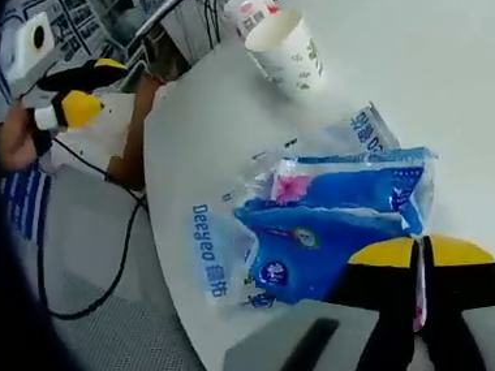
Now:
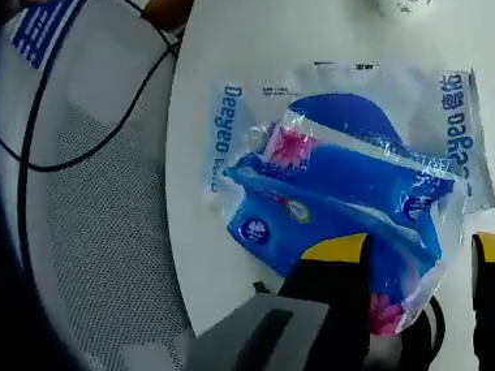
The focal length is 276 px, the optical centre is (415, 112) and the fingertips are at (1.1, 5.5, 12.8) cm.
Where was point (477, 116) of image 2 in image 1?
[388, 132]
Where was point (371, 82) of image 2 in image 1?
[302, 150]
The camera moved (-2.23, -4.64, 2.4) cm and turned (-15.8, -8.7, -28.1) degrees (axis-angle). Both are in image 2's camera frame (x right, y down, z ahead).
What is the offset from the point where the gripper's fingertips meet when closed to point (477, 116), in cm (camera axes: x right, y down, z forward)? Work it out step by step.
Match in image 1: (388, 132)
Lens distortion: small
Without the rotation = (388, 132) rotated by (15.8, 8.7, 28.1) degrees = (441, 53)
Disparity in y = 53 − 116 = -63 px
Pixels from centre = 53 − 112 = -59 px
Depth = (focal length × move down − pixels from centre × move ahead) ÷ disparity = (276 × (-4.64) − (-59) × 2.4) ÷ (-63) = (-1280.64 − (-141.6)) ÷ (-63) = -1139.04 ÷ (-63) = 18.1 cm
Right of the camera = (x − centre x) × depth ÷ focal length = (477 − 415) × 18.1 ÷ 276 = 4.1 cm
Down from the camera = (y − centre y) × depth ÷ focal length = (116 − 112) × 18.1 ÷ 276 = 0.3 cm
From the fingertips = (right, down, depth) − fingertips = (4.1, 0.3, 18.1) − (1.1, 5.5, 12.8) = (3.0, -5.2, 5.3) cm
Would the fingertips close on that exact spot? no
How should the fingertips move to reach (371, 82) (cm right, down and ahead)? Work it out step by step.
Match in image 1: (302, 150)
Lens distortion: small
Without the rotation = (302, 150) rotated by (15.8, 8.7, 28.1) degrees = (359, 30)
Disparity in y = 30 − 82 = -52 px
Pixels from centre = 30 − 112 = -82 px
Depth = (focal length × move down − pixels from centre × move ahead) ÷ disparity = (276 × (-4.64) − (-82) × 2.4) ÷ (-52) = (-1280.64 − (-196.8)) ÷ (-52) = -1083.84 ÷ (-52) = 20.8 cm
Right of the camera = (x − centre x) × depth ÷ focal length = (371 − 415) × 20.8 ÷ 276 = -3.3 cm
Down from the camera = (y − centre y) × depth ÷ focal length = (82 − 112) × 20.8 ÷ 276 = -2.3 cm
From the fingertips = (right, down, depth) − fingertips = (-3.3, -2.3, 20.8) − (1.1, 5.5, 12.8) = (-4.4, -7.8, 8.0) cm
Would the fingertips close on that exact spot? no
